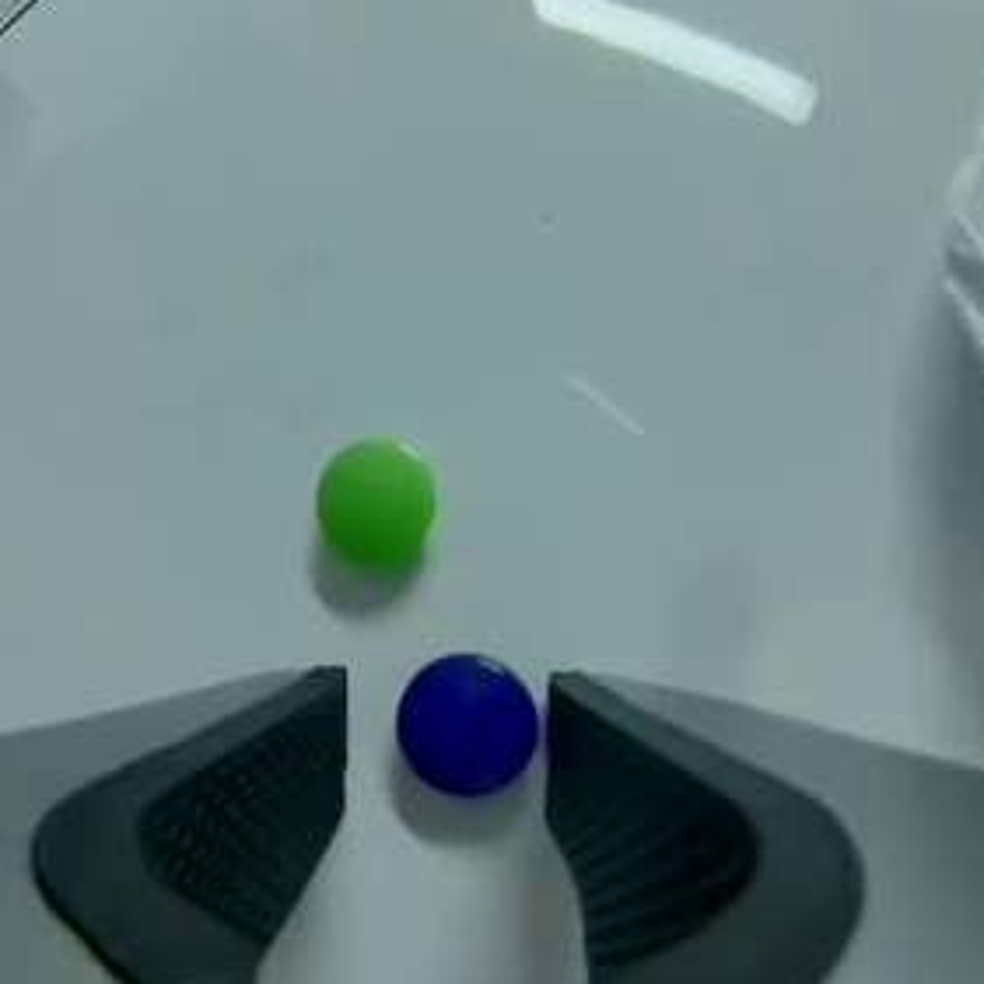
depth of the blue ball-shaped magnet seen at 470,726
Measure in mm. Answer in a sentence. -> Its depth is about 92 mm.
Before I do anything, I need to know how wide the green magnet seen at 376,506 is. Measure in mm. Answer in a sentence. -> I'd say 28 mm.
Distance of the green magnet seen at 376,506 from the lens, in mm? Tell me briefly. -> Estimated at 119 mm.
